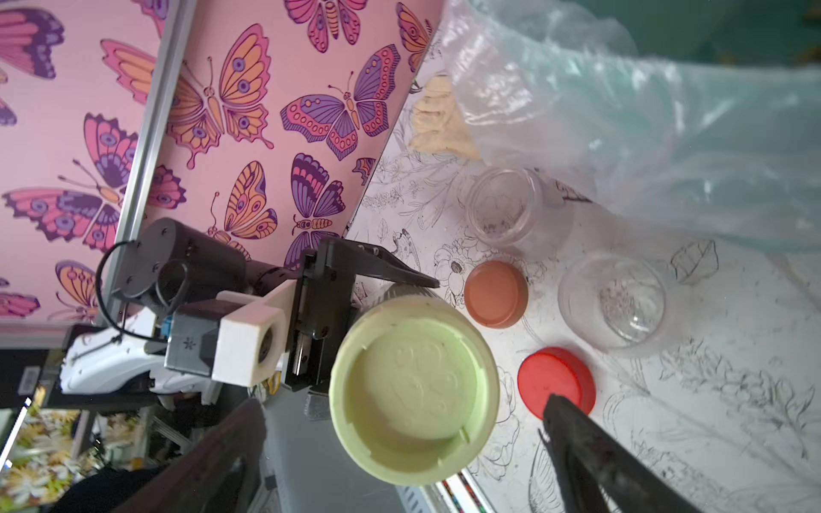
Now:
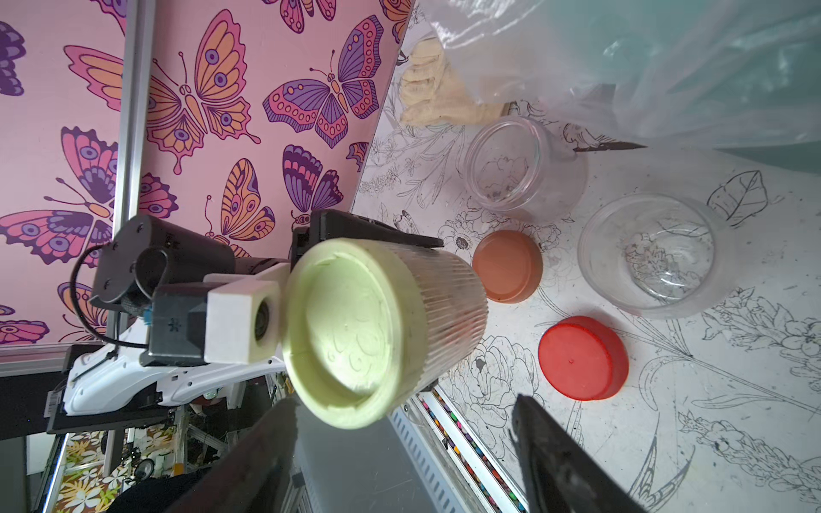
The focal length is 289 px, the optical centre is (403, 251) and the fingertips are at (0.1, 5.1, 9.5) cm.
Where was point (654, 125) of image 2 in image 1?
[623, 207]
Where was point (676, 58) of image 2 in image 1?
[642, 168]
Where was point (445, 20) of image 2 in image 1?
[468, 103]
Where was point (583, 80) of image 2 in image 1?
[571, 161]
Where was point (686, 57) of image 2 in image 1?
[646, 167]
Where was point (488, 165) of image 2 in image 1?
[487, 199]
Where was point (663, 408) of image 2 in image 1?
[622, 437]
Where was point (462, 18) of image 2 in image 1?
[482, 105]
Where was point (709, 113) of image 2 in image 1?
[661, 206]
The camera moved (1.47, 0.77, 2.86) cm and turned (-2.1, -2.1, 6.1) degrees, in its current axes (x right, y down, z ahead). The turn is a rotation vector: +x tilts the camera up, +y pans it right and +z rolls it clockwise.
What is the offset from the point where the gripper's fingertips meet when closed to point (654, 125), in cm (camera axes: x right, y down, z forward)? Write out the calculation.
Same point in image 1: (623, 207)
Lens distortion: small, but non-square pixels can throw off triangulation
Estimated depth ≈ 11.5 cm
Right of the camera ≈ 10.0 cm
Down from the camera ≈ -4.7 cm
Offset = (right, down, depth) - fingertips = (10.0, -4.7, 11.5) - (0.1, 5.1, 9.5) = (9.9, -9.8, 2.0) cm
Between the fingers? no
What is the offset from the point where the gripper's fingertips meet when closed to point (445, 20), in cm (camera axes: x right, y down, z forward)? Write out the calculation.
Same point in image 1: (468, 103)
Lens distortion: small
Without the rotation = (468, 103) rotated by (2.1, 2.1, -6.1) degrees = (463, 81)
Parallax in y = 81 - 20 = 61 px
Pixels from centre = 81 - 251 = -170 px
Depth = (focal length · move down - pixels from centre · move ahead) / parallax = (289 · 0.77 - (-170) · 2.86) / 61 = (222.53 - (-486.2)) / 61 = 708.73 / 61 = 11.6 cm
Right of the camera ≈ 1.7 cm
Down from the camera ≈ -8.7 cm
Offset = (right, down, depth) - fingertips = (1.7, -8.7, 11.6) - (0.1, 5.1, 9.5) = (1.6, -13.8, 2.1) cm
Between the fingers? no
